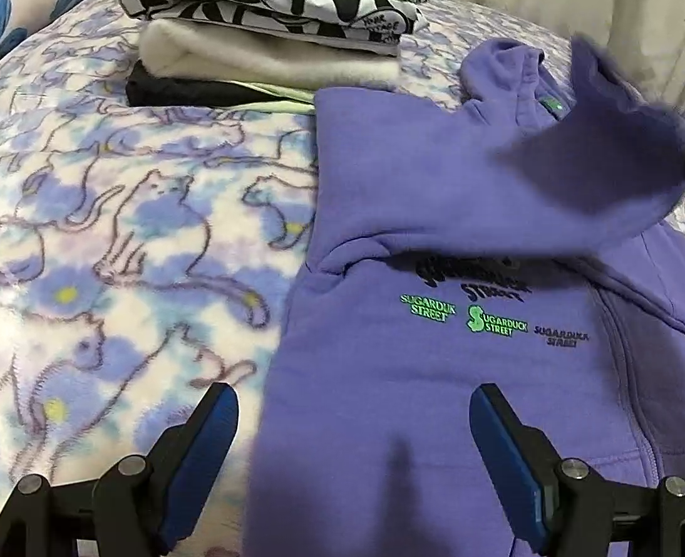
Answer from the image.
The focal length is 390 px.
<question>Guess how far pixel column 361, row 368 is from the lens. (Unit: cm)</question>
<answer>Relative to the camera, pixel column 361, row 368 sits at a depth of 18.4 cm.</answer>
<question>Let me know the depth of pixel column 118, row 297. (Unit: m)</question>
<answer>In camera coordinates, pixel column 118, row 297 has a depth of 0.188 m.</answer>
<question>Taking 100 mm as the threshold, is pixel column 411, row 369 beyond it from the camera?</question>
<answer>yes</answer>
